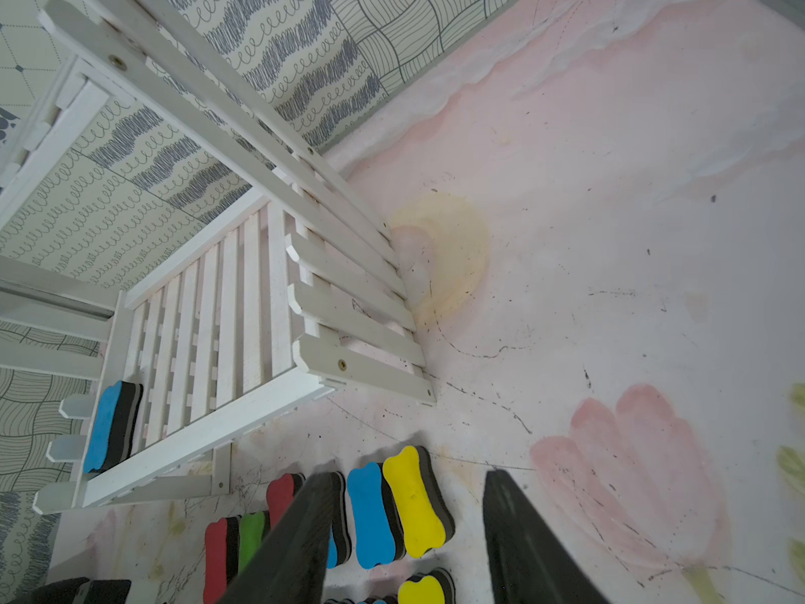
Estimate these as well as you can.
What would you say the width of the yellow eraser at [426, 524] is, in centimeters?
about 3.7 cm
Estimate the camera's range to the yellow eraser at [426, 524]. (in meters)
about 0.262 m
